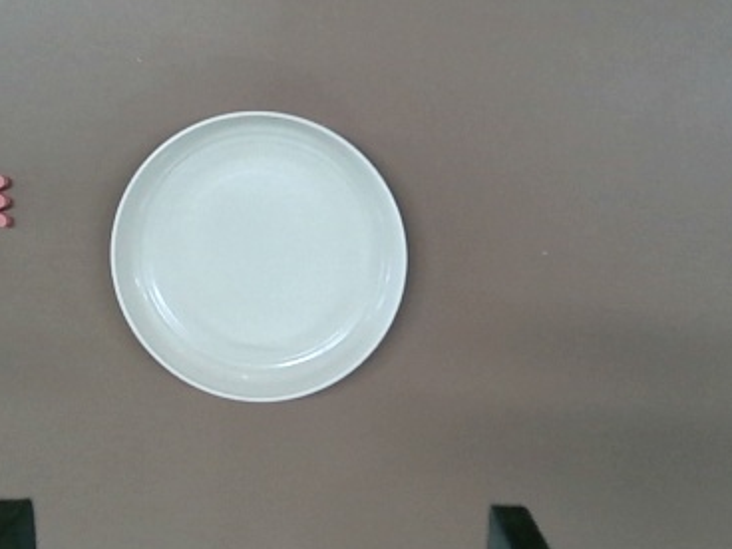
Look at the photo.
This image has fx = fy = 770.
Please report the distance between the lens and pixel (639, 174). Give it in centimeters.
53.2 centimeters.
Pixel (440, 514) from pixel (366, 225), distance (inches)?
8.8 inches.
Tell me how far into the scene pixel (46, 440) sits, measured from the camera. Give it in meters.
0.566 meters.
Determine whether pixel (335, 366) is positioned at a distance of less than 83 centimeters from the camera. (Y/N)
Y.
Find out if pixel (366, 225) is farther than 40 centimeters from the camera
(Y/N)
Y.
